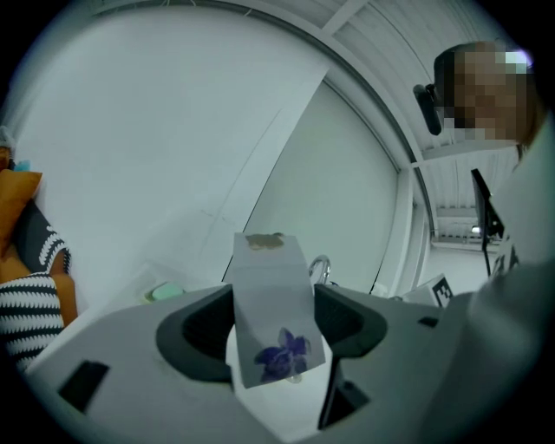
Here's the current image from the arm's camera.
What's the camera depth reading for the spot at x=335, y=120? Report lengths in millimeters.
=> 843 mm
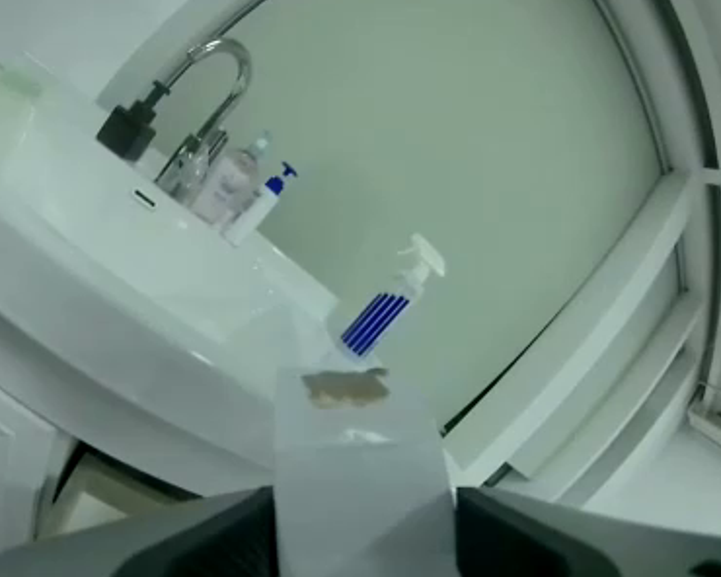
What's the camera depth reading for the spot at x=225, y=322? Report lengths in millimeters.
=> 476 mm
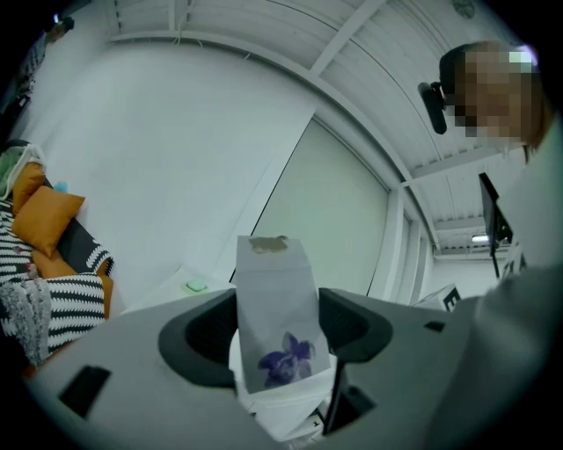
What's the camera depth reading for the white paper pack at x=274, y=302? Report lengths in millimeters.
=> 82 mm
